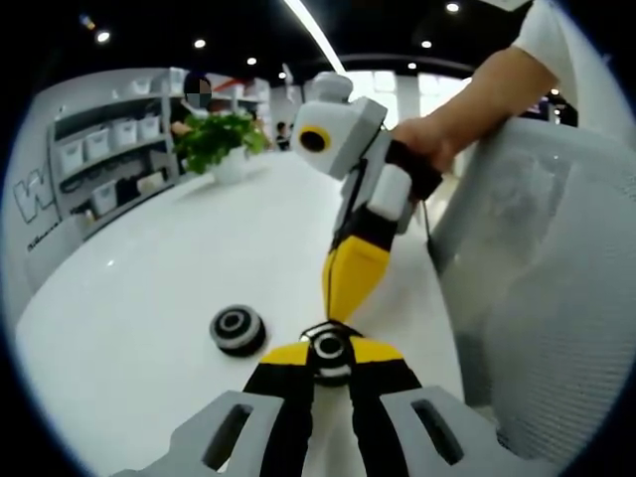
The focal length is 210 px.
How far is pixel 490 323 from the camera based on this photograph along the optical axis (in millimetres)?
134

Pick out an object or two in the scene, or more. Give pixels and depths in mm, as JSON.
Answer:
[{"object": "wheel", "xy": [330, 350], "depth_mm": 121}, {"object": "potted plant", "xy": [215, 138], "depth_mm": 592}]

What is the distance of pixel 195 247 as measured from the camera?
0.958ft

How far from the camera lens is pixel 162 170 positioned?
2045mm

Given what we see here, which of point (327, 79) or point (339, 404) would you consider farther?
point (327, 79)

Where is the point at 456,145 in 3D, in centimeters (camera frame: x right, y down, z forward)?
(13.8, -10.4, 17.3)

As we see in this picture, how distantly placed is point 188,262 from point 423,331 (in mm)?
298

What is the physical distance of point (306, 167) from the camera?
2.659 feet

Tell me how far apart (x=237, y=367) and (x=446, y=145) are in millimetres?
267

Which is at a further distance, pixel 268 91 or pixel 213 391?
pixel 268 91

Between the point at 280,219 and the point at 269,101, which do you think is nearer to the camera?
the point at 280,219

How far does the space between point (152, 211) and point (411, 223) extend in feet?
2.696

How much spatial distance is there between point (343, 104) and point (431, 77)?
5.471 m

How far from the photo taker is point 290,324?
0.530 ft

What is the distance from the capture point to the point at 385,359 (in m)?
0.081

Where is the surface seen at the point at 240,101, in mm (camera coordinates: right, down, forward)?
(-1478, -2509, 2883)

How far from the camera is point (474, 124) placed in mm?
155

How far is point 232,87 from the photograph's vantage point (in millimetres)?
2458
